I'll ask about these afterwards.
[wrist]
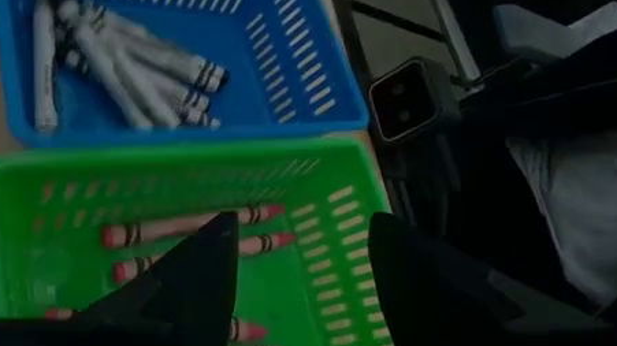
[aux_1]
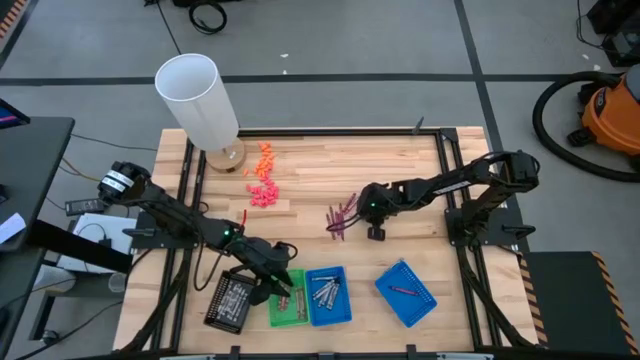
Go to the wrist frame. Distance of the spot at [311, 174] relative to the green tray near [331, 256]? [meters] 0.041 m
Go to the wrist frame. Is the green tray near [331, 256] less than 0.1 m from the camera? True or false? false
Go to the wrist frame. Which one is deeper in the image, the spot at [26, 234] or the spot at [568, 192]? the spot at [568, 192]
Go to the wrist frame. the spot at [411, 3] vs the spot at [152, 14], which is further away the spot at [411, 3]
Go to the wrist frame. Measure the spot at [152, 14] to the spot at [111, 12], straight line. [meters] 0.027 m
